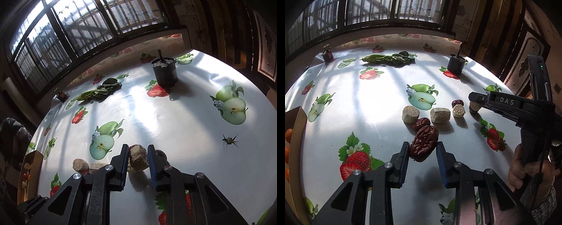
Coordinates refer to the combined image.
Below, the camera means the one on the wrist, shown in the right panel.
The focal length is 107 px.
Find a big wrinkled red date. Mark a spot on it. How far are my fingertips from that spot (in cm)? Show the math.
Where the fingertips would meet: at (423, 144), depth ≈ 13.1 cm
Big wrinkled red date: at (424, 143), depth ≈ 11.4 cm
Ahead = object depth - fingertip depth = 11.4 - 13.1 = -1.7 cm
Right of the fingertips ≈ 0.2 cm
Down from the fingertips ≈ -0.5 cm
Distance = sqrt(ahead^2 + right^2 + down^2) = sqrt((-1.7)^2 + 0.2^2 + (-0.5)^2) = 1.8 cm
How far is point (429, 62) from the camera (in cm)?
37.5
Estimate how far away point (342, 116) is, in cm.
16.4
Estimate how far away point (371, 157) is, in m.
0.134
